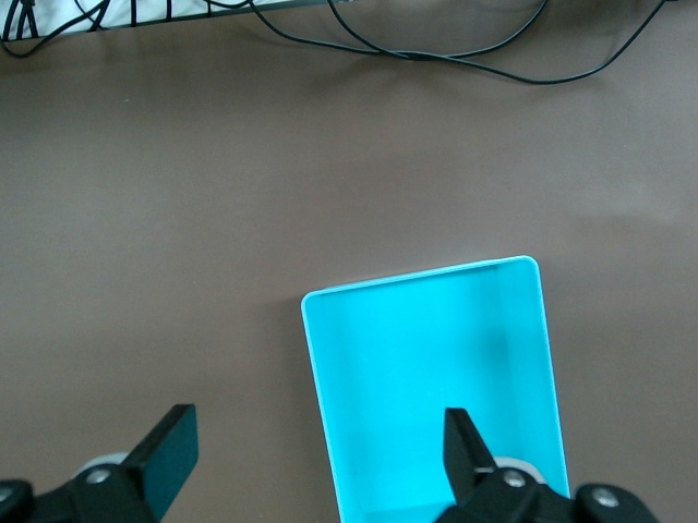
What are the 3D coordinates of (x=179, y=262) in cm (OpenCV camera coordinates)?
(-21.5, -0.1, 52.5)

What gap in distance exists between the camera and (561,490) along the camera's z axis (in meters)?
0.438

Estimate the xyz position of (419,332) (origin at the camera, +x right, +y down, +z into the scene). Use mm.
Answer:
(83, 86, 522)

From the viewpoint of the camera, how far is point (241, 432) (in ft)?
1.761

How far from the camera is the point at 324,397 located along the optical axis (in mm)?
460

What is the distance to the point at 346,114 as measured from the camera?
51.1cm

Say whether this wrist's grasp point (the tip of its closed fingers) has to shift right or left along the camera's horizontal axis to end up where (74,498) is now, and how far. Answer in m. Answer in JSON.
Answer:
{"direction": "left", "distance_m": 0.054}

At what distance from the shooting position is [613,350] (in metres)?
0.522

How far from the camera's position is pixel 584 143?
20.00 inches

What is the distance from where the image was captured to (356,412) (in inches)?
20.83

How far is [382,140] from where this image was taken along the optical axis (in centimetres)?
51.2

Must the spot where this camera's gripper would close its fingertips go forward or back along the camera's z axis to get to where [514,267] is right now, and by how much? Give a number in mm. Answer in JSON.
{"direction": "forward", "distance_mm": 300}

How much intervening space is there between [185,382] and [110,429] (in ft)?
0.389

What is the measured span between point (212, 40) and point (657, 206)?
1.899 feet

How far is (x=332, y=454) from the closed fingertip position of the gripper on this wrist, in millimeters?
297

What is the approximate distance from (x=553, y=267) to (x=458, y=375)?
0.582ft

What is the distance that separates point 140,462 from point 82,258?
0.504 meters

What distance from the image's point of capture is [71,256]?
20.75 inches

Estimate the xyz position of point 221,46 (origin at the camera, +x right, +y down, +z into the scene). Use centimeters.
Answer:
(-15.8, -26.4, 50.9)

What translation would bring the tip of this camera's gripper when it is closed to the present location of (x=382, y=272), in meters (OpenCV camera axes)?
(0.048, -0.048, 0.358)

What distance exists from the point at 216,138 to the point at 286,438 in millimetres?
386

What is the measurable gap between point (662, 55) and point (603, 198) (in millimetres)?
182
